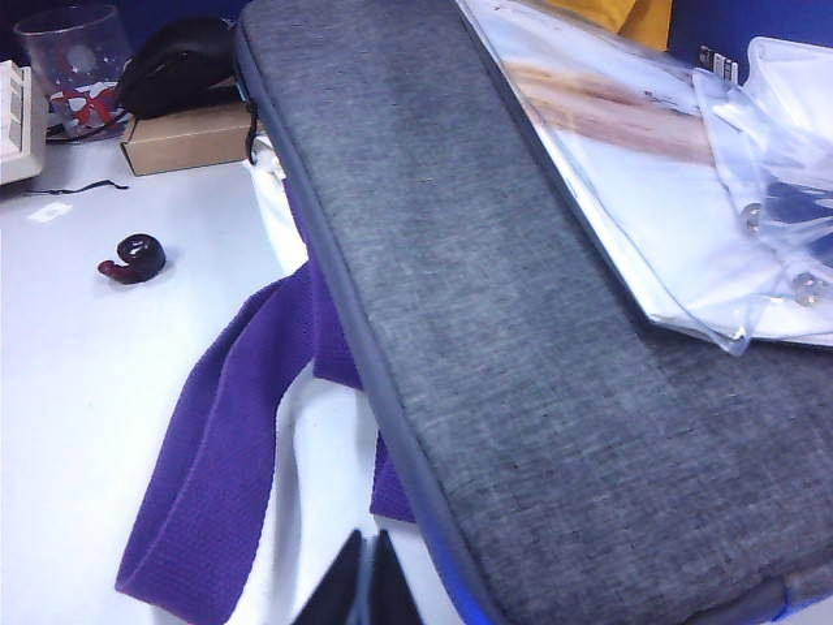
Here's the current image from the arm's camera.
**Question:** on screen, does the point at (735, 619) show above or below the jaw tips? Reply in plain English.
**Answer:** In the photo, the point at (735, 619) is below the jaw tips.

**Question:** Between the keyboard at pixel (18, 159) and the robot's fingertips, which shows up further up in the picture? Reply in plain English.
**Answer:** The keyboard at pixel (18, 159) is further up in the picture.

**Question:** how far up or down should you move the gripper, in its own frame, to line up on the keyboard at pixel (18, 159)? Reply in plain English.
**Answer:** The up/down move of the end effector in its own frame that lines it up with the keyboard at pixel (18, 159) is 1.7 in down.

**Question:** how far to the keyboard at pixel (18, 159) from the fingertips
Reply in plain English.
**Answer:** The keyboard at pixel (18, 159) lies roughly 17.2 in from the fingertips.

